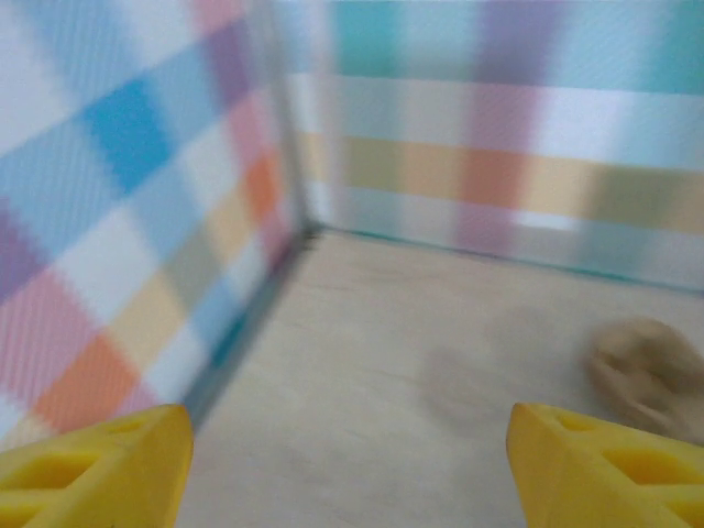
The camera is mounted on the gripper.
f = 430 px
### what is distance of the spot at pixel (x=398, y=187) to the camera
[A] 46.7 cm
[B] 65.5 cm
[B]

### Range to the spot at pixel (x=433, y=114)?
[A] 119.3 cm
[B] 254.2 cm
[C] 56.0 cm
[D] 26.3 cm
[C]

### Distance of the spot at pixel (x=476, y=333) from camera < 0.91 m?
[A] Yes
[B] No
[A]

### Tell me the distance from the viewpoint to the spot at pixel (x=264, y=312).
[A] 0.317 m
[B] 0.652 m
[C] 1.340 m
[B]

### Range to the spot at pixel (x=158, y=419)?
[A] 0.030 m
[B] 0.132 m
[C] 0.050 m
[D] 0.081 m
[D]

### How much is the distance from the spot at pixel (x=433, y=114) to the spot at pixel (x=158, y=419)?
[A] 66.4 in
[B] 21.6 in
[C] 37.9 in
[B]

